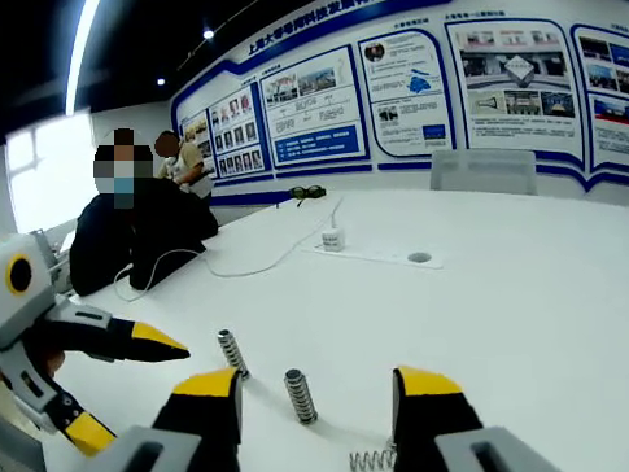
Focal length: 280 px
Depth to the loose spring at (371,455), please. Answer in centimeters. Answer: Approx. 14.5 cm
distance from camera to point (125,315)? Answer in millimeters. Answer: Approx. 394 mm
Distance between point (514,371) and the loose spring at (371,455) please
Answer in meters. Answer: Approx. 0.150 m
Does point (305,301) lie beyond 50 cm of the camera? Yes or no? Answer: No
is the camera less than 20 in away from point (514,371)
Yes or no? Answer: Yes
